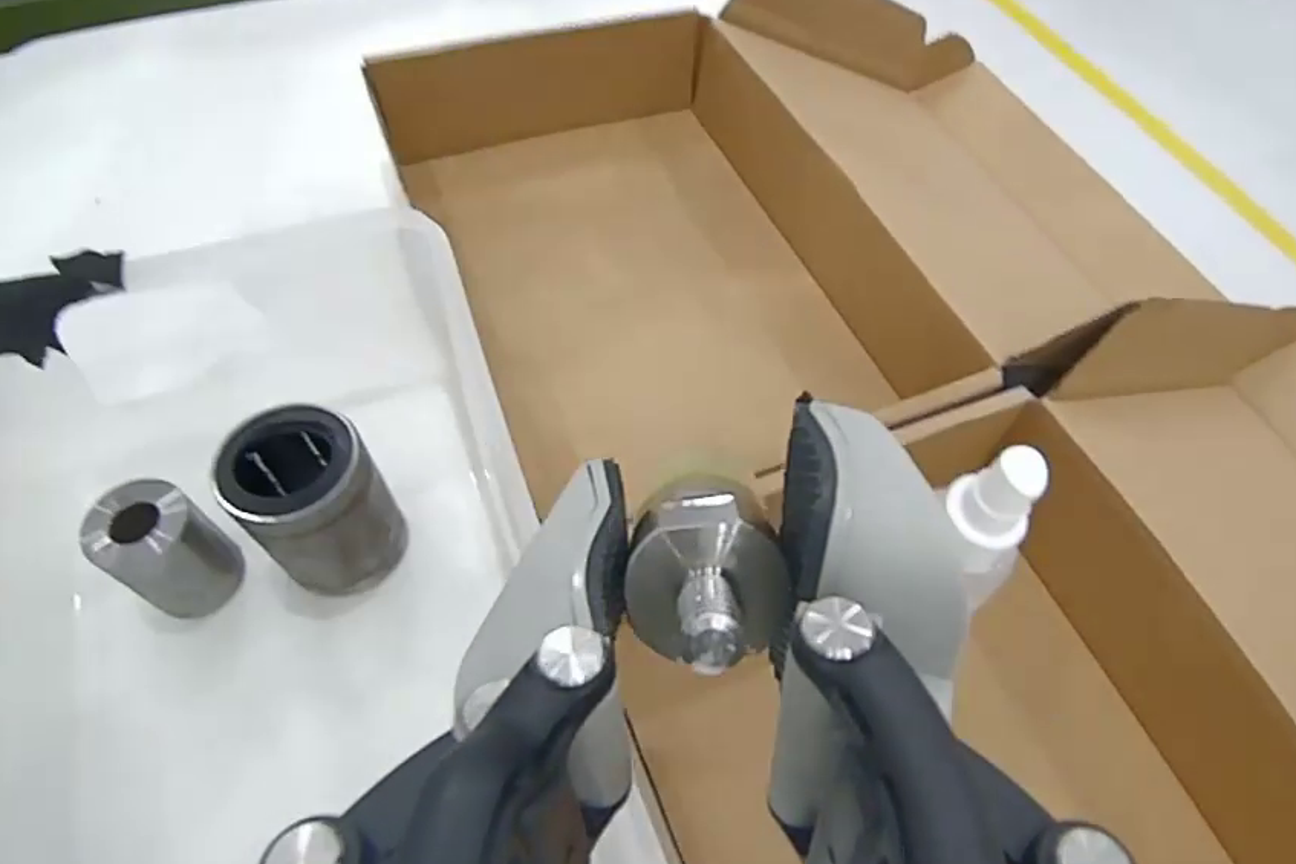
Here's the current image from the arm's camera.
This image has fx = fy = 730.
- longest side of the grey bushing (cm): 6.1
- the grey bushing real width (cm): 4.0
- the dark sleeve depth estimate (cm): 25.5
